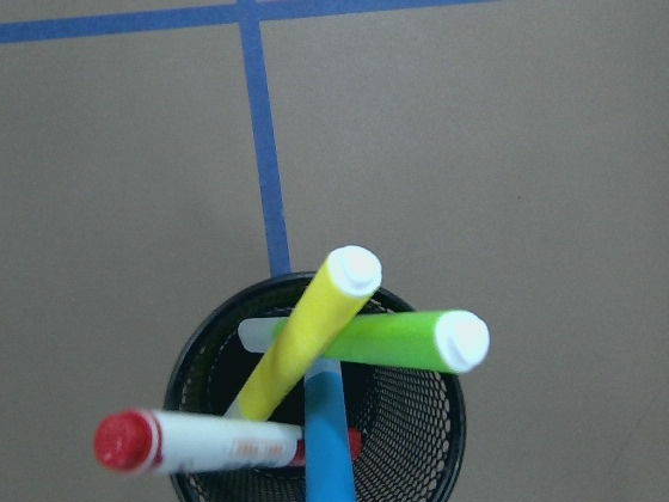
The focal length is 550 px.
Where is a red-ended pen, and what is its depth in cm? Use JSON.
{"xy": [136, 441], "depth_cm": 11.5}
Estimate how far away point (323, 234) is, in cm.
26.5
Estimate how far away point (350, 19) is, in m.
0.28
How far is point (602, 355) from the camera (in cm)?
27.0
